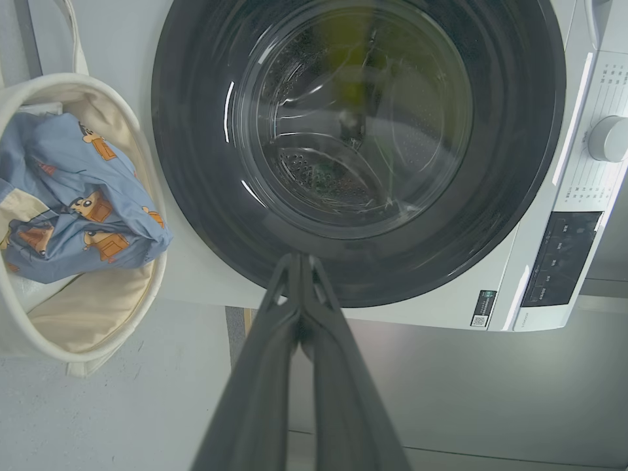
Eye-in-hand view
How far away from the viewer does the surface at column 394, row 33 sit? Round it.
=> Around 38 cm
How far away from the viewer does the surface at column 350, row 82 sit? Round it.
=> Around 41 cm
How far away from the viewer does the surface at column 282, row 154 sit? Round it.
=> Around 46 cm
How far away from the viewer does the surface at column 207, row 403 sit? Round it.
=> Around 121 cm
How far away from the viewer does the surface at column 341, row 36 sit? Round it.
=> Around 38 cm
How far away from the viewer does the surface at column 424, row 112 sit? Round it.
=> Around 40 cm
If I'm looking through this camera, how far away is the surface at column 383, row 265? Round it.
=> Around 43 cm
